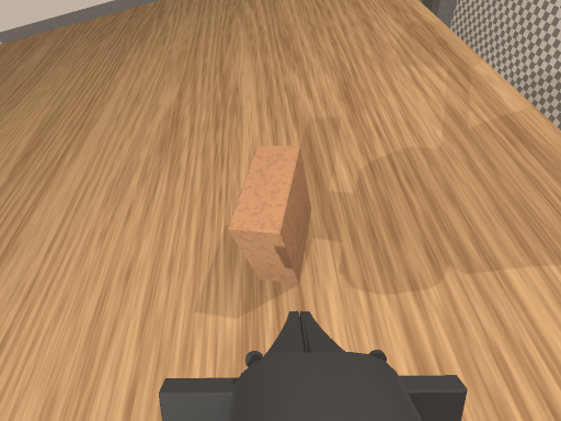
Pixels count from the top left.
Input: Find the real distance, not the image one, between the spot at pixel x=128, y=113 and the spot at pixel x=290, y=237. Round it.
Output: 35 cm
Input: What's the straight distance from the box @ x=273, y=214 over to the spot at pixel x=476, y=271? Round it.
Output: 14 cm
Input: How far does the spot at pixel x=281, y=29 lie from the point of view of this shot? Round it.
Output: 46 cm
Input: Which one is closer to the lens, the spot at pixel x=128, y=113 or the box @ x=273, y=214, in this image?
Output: the box @ x=273, y=214
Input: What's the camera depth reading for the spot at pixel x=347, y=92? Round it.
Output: 32 cm
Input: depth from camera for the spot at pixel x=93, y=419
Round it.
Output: 17 cm
